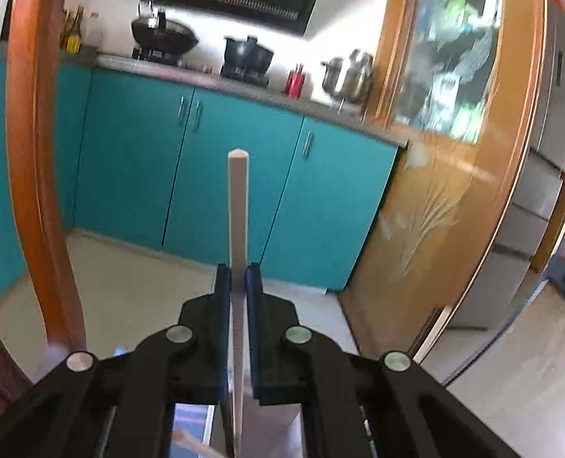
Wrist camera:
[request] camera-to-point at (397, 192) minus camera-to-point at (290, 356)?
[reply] Roughly 1.14 m
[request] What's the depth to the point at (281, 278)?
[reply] Roughly 1.38 m
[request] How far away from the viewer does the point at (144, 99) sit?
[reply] Roughly 0.98 m
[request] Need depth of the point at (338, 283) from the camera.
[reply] Roughly 1.43 m
